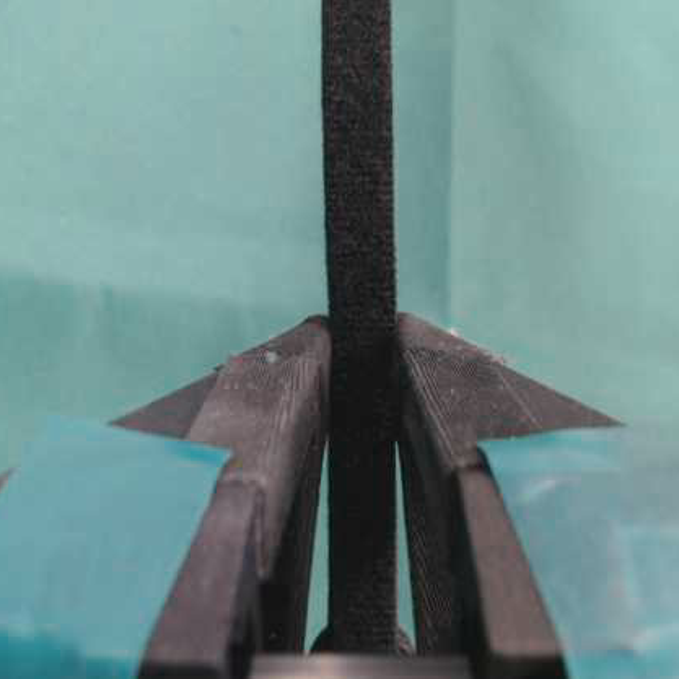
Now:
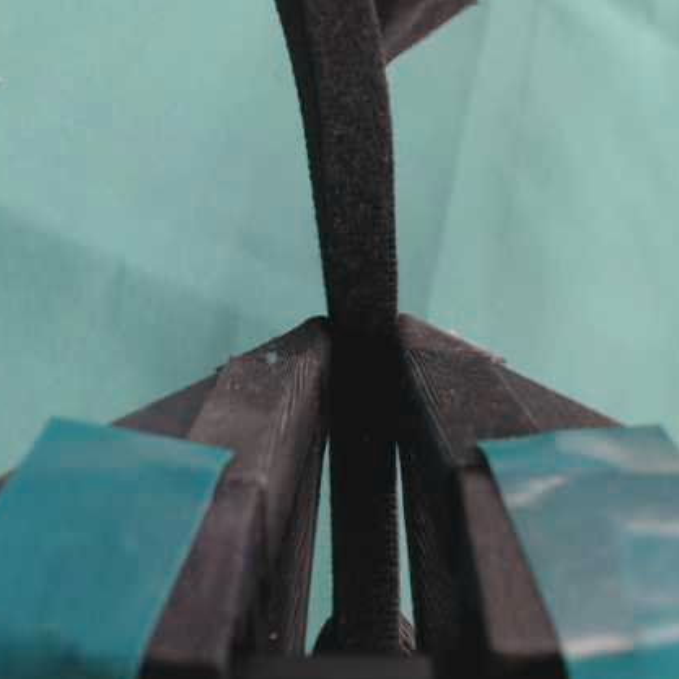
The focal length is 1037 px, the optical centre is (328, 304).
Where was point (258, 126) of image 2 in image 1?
[172, 113]
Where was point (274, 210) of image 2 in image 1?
[209, 200]
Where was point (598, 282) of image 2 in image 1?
[595, 151]
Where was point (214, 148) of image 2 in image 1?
[129, 156]
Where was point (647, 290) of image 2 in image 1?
[657, 140]
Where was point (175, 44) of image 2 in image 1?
[64, 57]
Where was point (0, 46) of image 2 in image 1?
out of view
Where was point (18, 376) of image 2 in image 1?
out of view
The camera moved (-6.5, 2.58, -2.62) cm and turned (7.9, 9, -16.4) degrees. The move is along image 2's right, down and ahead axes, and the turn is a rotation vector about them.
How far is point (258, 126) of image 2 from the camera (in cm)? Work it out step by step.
In image 1: (172, 113)
Lens distortion: small
Corrected for the turn = (172, 113) rotated by (-7.9, -9, 16.4) degrees = (48, 193)
Parallax in x = 48 - 258 = -210 px
Pixels from centre = 48 - 328 = -280 px
Depth = (focal length * move right - pixels from centre * move ahead) / parallax = (1037 * (-6.5) - (-280) * (-2.62)) / (-210) = (-6740.5 - 733.6) / (-210) = -7474.1 / (-210) = 35.6 cm
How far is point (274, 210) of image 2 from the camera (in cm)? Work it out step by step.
In image 1: (209, 200)
Lens distortion: small
Corrected for the turn = (209, 200) rotated by (-7.9, -9, 16.4) degrees = (58, 287)
Parallax in x = 58 - 274 = -216 px
Pixels from centre = 58 - 328 = -270 px
Depth = (focal length * move right - pixels from centre * move ahead) / parallax = (1037 * (-6.5) - (-270) * (-2.62)) / (-216) = (-6740.5 - 707.4) / (-216) = -7447.9 / (-216) = 34.5 cm
